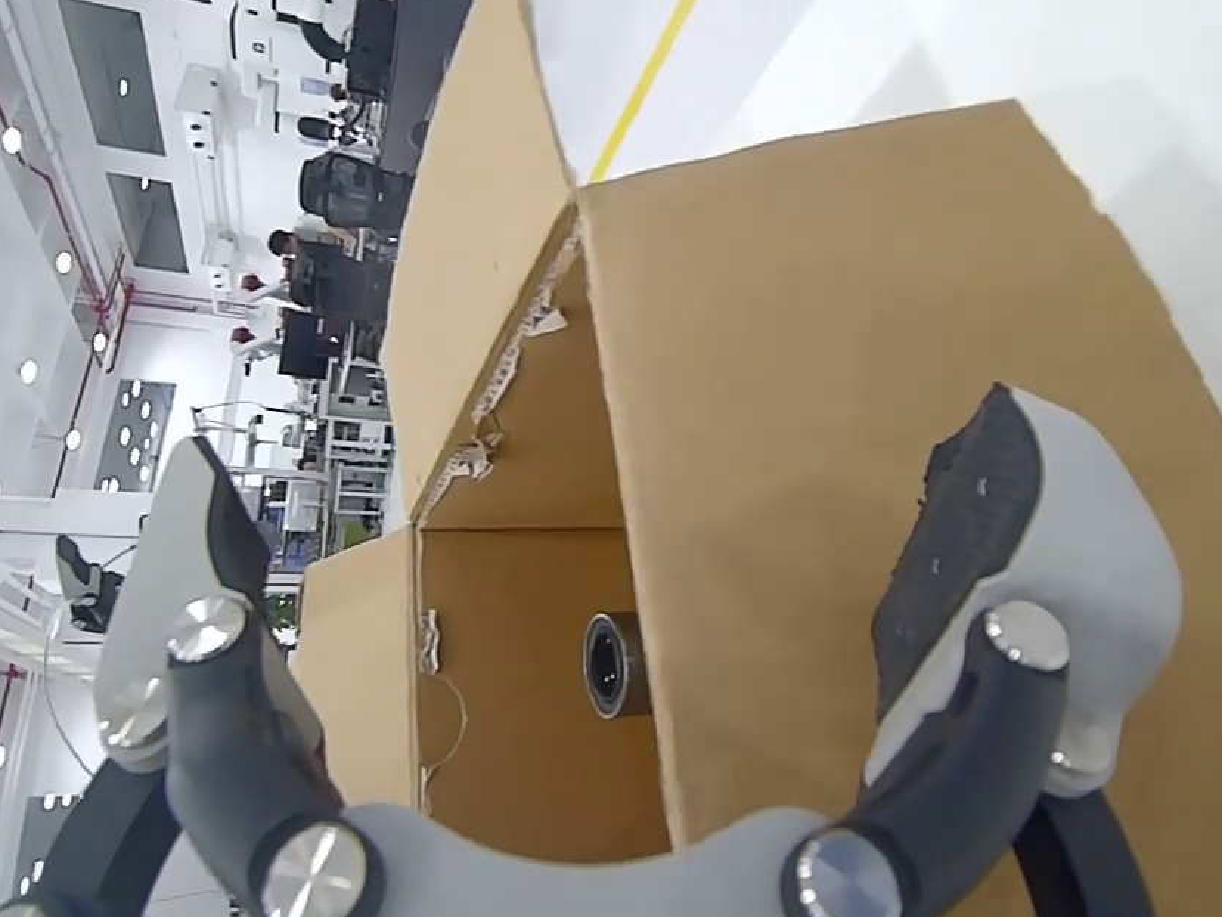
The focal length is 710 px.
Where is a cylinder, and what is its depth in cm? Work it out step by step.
Pixel: (611, 666)
Endpoints: (607, 614), (620, 716)
Apparent size = sqrt((620 - 607)^2 + (716 - 614)^2) = 103 px
Actual size ≈ 4.8 cm
Distance from the camera = focal length * actual size / apparent size = 710 * 4.8 / 103 = 33.1 cm
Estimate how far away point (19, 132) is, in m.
5.98
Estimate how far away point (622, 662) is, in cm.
33.8
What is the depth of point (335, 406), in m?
5.02
